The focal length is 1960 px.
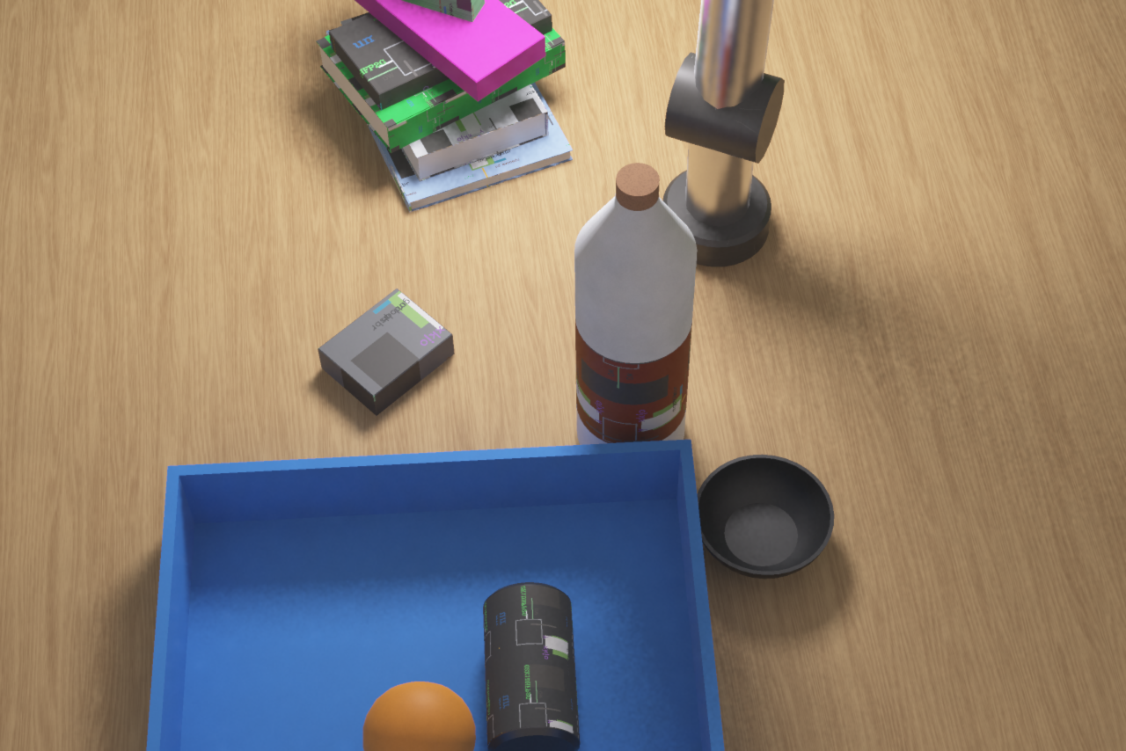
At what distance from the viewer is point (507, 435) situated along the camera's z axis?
1.593 meters

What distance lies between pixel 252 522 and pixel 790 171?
0.577m

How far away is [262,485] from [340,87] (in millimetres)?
423

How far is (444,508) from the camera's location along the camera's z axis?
60.90 inches

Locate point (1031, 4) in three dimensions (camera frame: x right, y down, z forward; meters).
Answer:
(0.447, -0.353, 1.866)

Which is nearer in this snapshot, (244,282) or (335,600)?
(335,600)

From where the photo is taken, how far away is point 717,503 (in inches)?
60.54

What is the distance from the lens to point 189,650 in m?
1.482

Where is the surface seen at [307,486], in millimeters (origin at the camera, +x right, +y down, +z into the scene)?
(-197, 86, 1509)

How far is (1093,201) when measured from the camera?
1.726 metres

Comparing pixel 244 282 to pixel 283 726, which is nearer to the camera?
pixel 283 726

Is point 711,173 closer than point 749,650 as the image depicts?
No

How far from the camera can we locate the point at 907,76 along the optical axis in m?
1.815

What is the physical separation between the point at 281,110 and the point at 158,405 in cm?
33.6

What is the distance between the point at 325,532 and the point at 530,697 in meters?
0.249

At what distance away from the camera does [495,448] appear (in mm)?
1586

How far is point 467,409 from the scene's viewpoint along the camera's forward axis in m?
1.608
